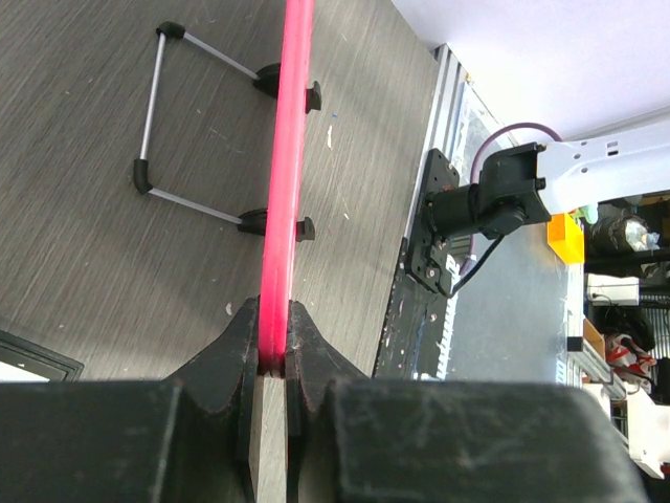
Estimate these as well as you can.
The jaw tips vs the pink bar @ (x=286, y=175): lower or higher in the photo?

lower

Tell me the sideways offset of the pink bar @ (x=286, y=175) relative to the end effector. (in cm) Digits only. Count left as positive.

-0.4

